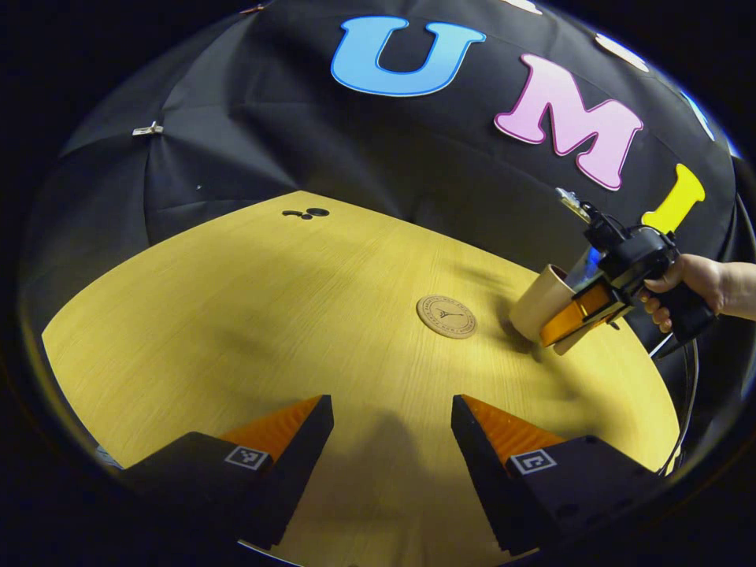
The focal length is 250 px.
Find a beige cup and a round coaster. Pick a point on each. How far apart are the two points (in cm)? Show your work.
Beige cup: at (546, 298), depth ≈ 28.5 cm
Round coaster: at (448, 317), depth ≈ 33.2 cm
Gap in the image plane ≈ 12.7 cm
Depth gap = 33.2 - 28.5 = 4.7 cm
Straight-line distance = sqrt(gap in the image plane^2 + depth gap^2) = sqrt(12.7^2 + 4.7^2) = 13.5 cm
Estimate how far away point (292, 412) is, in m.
0.114
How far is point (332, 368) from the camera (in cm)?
21.0
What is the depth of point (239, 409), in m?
0.144
